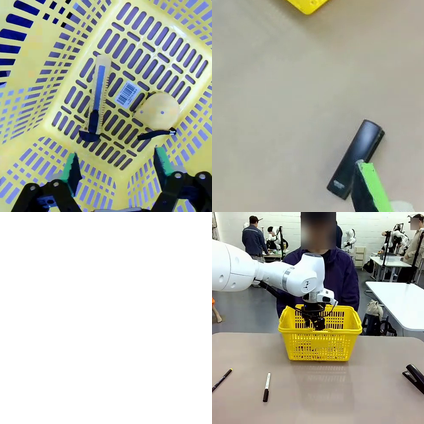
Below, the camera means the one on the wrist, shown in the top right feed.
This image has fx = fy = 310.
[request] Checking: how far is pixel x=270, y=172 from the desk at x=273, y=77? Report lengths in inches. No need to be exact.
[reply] 7in
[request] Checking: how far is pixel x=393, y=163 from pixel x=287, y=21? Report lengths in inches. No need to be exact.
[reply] 13in
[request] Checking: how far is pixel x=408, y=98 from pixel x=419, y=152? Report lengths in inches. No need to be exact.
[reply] 4in
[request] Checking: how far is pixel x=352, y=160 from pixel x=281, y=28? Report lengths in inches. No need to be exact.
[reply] 12in
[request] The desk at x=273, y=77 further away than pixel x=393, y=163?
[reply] Yes
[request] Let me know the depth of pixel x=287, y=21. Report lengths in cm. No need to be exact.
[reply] 58cm
